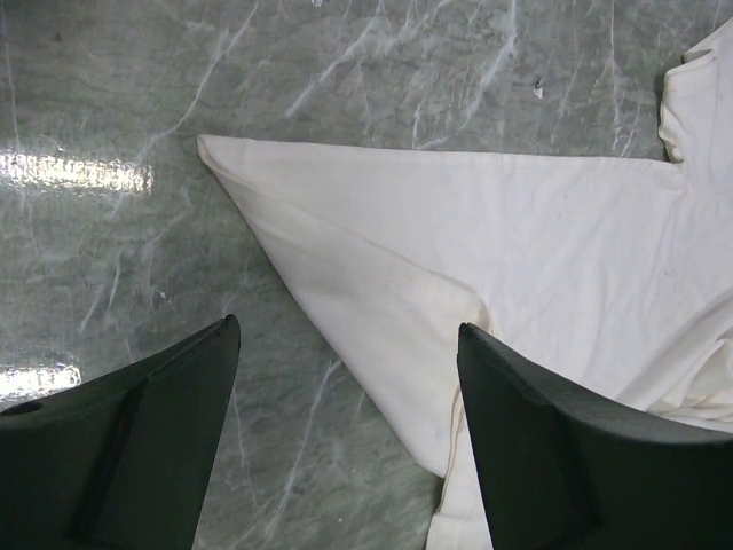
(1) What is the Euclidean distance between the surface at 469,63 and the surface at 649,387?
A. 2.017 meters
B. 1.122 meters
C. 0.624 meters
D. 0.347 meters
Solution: D
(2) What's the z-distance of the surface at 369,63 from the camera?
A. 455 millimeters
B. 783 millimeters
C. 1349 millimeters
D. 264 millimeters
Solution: D
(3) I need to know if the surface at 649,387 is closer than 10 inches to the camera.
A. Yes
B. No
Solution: B
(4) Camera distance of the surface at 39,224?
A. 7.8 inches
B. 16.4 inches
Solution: A
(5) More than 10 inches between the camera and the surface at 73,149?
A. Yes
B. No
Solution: B
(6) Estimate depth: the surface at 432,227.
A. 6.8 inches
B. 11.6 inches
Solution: B
